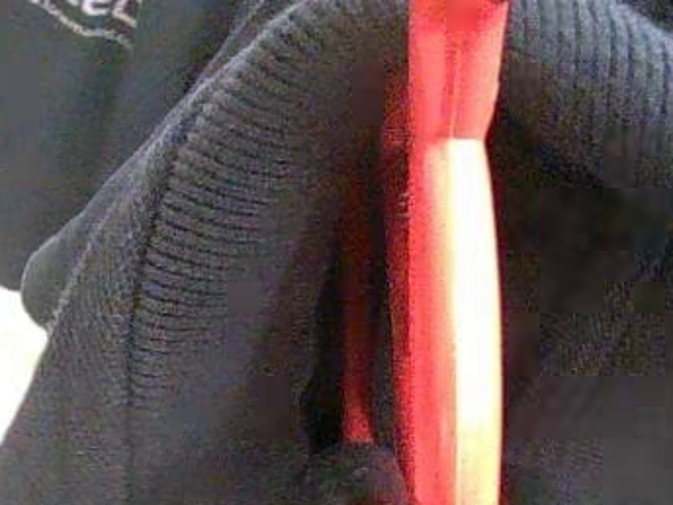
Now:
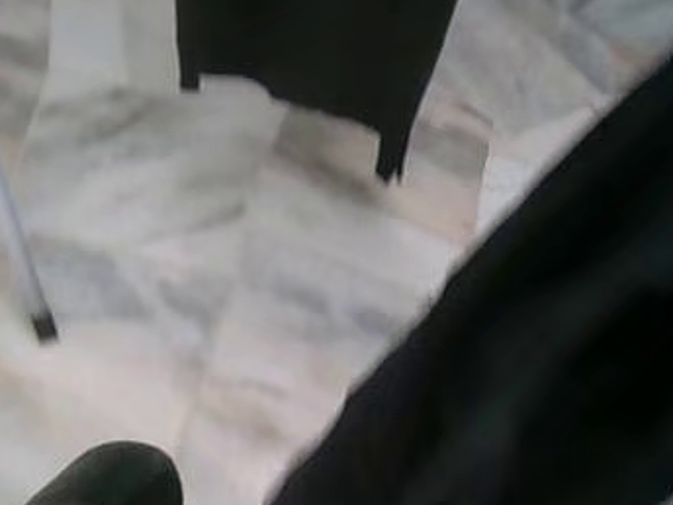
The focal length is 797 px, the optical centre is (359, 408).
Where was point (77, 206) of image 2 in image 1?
out of view
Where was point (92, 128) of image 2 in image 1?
out of view
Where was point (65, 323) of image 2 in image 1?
out of view
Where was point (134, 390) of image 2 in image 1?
out of view
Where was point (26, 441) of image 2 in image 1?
out of view
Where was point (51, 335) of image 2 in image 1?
out of view
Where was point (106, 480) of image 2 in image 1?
on the gripper
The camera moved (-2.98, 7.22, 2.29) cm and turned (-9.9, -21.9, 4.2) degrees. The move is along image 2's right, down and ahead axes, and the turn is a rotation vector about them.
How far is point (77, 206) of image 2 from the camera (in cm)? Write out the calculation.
Same point in image 1: out of view, so can't triangulate
Depth by eye: about 100.8 cm
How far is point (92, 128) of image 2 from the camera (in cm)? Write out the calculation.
Same point in image 1: out of view, so can't triangulate
Depth by eye: about 109.1 cm
